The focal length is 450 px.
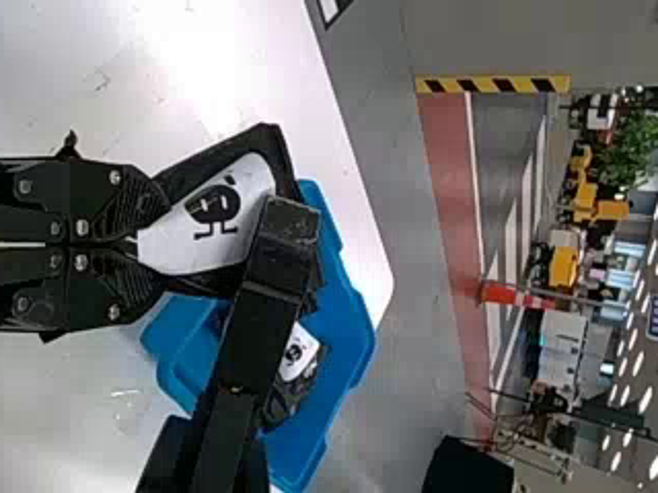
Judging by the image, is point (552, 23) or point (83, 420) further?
point (552, 23)

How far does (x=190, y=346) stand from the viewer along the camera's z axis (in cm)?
41.8

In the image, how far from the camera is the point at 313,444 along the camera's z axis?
546 millimetres

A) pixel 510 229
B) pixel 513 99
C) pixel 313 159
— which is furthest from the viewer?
pixel 510 229

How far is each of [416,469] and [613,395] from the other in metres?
4.357

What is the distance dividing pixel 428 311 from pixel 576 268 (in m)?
5.107

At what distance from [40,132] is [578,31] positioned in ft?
7.722

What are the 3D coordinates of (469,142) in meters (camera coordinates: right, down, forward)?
(1.130, -0.839, 3.633)

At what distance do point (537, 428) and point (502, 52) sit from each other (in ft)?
19.284

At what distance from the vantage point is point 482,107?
12.276 ft

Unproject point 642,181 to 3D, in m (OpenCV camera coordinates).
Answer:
(5.510, -1.144, 8.022)

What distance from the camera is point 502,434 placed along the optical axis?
5.623 m

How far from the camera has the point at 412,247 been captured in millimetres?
2971

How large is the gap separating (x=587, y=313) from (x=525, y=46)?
5.971m

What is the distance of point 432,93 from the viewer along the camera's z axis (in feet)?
8.549

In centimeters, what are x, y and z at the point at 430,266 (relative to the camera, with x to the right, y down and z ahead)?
(74.4, 14.4, 331.7)

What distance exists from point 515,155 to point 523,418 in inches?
144.50

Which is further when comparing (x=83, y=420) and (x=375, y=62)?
(x=375, y=62)

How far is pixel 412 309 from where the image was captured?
312.9cm

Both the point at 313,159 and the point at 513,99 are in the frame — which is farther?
the point at 513,99

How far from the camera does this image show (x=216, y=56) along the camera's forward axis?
0.404 m

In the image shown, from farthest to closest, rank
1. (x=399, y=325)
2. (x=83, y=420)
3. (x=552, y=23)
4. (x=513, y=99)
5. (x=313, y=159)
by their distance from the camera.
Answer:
(x=513, y=99), (x=399, y=325), (x=552, y=23), (x=313, y=159), (x=83, y=420)

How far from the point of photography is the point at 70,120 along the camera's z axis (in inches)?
11.97
